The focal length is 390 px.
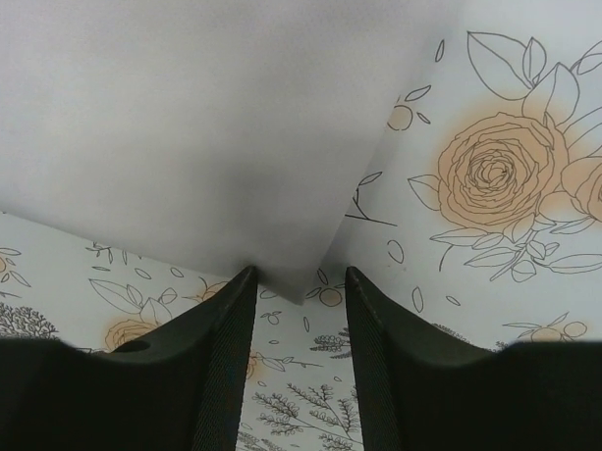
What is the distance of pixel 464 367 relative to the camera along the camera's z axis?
42mm

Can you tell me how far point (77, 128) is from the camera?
135mm

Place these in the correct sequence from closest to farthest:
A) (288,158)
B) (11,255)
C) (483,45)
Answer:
(483,45), (288,158), (11,255)

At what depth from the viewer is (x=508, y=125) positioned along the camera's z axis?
11.8 cm

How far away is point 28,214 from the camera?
0.511 ft

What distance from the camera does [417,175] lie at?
129 mm

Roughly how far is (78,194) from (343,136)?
104 millimetres

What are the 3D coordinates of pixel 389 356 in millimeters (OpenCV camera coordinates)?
(16, 24, 71)

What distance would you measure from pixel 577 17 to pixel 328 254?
104 millimetres

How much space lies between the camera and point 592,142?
4.63 inches

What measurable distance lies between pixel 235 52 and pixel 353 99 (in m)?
0.04

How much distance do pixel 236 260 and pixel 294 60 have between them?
0.255 feet

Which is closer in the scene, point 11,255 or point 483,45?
point 483,45

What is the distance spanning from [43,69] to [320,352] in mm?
151

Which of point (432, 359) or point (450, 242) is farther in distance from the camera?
point (450, 242)

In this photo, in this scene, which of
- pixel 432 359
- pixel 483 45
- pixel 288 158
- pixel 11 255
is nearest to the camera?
pixel 432 359

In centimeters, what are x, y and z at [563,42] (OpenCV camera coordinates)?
(7.3, -5.1, 10.6)

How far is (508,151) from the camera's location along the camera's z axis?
12.2 cm

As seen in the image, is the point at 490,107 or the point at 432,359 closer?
the point at 432,359

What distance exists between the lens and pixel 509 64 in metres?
0.11

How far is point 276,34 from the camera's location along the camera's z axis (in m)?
0.11

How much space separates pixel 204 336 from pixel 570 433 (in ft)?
0.22

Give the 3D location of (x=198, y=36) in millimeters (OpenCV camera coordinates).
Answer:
(-31, -57, 117)
